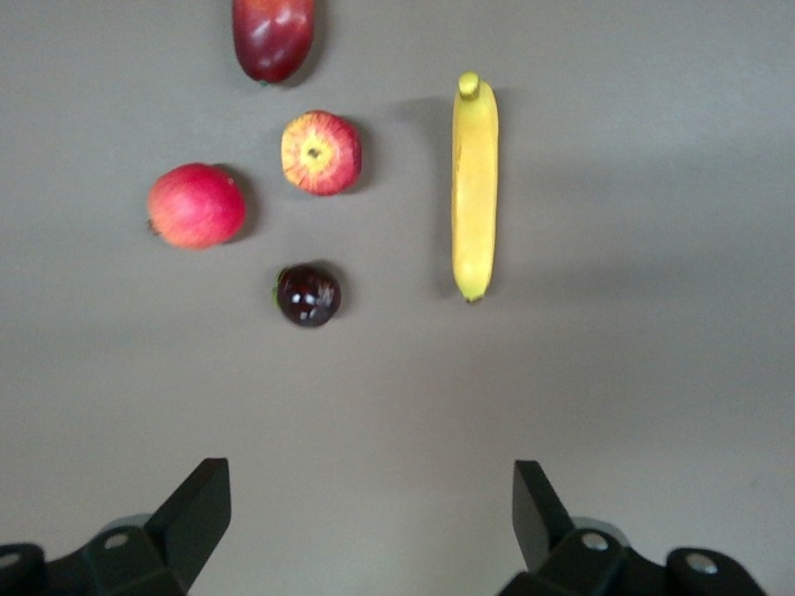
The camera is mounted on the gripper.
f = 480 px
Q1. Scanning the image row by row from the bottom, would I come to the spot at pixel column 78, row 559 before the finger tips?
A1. Yes.

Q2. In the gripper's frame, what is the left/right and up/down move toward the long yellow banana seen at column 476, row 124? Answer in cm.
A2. It's 7.0 cm to the right and 18.5 cm up.

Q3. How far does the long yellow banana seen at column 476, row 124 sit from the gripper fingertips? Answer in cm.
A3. Close to 30.7 cm.

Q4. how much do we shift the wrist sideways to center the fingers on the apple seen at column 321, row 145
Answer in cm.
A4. About 5.5 cm to the left, I think.

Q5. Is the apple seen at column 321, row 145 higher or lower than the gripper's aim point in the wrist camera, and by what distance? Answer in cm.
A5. Nudge it 16.9 cm up.

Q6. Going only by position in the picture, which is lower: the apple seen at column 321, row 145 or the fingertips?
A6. In the picture, the fingertips appear lower than the apple seen at column 321, row 145.

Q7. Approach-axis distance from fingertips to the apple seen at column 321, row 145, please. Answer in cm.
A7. Estimated 23.9 cm.

